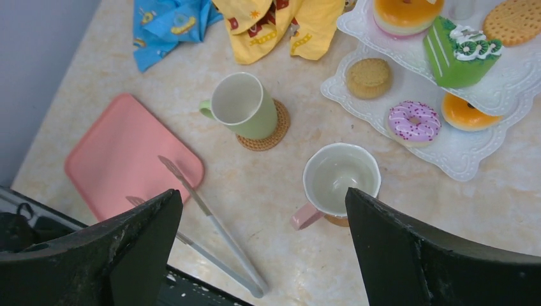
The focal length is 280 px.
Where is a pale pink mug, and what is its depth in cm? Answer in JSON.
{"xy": [335, 157], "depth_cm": 33.0}
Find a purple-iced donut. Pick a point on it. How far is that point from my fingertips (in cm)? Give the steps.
Where the fingertips would meet: pixel (263, 193), depth ≈ 14.9 cm
Purple-iced donut: pixel (414, 122), depth ≈ 37.5 cm
Forward = object depth - fingertip depth = 37.5 - 14.9 = 22.6 cm
Right of the fingertips ≈ 20.0 cm
Down from the fingertips ≈ -6.5 cm
Straight-line distance = √(forward² + right² + down²) = √(22.6² + 20.0² + (-6.5)²) = 30.9 cm
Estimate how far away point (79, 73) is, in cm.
68.5
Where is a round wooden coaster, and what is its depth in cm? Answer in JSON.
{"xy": [256, 145], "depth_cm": 47.3}
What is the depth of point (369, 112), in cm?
42.0
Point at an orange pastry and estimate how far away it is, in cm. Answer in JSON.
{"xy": [404, 17], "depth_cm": 28.0}
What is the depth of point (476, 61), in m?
0.237
